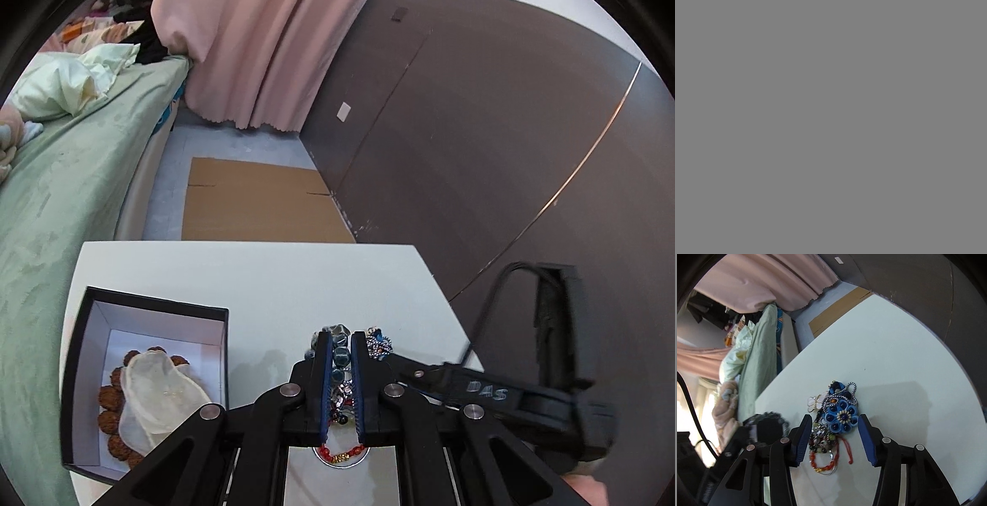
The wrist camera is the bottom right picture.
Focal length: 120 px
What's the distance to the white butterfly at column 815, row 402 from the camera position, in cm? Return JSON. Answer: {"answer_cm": 18}
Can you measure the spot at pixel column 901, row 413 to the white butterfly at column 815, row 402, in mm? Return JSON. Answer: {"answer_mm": 119}
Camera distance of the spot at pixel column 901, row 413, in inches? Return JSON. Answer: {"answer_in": 4}
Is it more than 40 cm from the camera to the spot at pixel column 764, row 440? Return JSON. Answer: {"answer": false}
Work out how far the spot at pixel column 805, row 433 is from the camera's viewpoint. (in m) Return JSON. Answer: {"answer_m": 0.09}
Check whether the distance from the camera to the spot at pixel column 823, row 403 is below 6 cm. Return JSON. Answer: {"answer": false}
